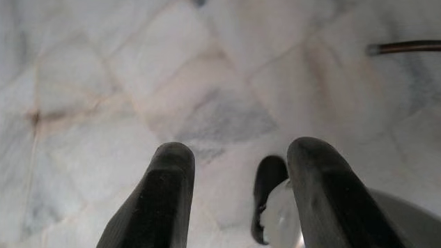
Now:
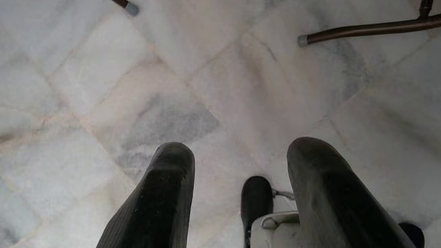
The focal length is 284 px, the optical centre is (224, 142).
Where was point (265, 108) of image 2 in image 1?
[325, 114]
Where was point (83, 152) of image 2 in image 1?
[134, 138]
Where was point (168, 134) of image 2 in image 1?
[223, 130]
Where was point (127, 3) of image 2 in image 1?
out of view
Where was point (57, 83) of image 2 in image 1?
[114, 66]
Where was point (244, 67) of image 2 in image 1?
[308, 71]
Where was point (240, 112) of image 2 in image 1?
[299, 116]
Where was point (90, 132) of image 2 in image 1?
[143, 119]
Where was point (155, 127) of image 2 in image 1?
[211, 121]
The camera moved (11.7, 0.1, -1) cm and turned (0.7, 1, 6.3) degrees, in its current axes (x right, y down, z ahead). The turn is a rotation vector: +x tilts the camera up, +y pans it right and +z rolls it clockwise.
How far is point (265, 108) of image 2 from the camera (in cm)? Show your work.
In image 1: (325, 114)
Lens distortion: small
With the camera's turn undone = (325, 114) rotated by (-0.7, -1, -6.3) degrees = (316, 107)
Disparity in x = 316 - 265 = 51 px
Pixels from centre = 316 - 224 = 92 px
Depth = (focal length * move right - pixels from centre * move ahead) / disparity = (284 * 11.7 - 92 * (-1)) / 51 = (3322.8 - (-92)) / 51 = 3414.8 / 51 = 67.0 cm
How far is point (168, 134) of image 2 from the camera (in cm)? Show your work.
In image 1: (223, 130)
Lens distortion: small
With the camera's turn undone = (223, 130) rotated by (-0.7, -1, -6.3) degrees = (217, 134)
Disparity in x = 217 - 168 = 49 px
Pixels from centre = 217 - 224 = -7 px
Depth = (focal length * move right - pixels from centre * move ahead) / disparity = (284 * 11.7 - (-7) * (-1)) / 49 = (3322.8 - 7) / 49 = 3315.8 / 49 = 67.7 cm
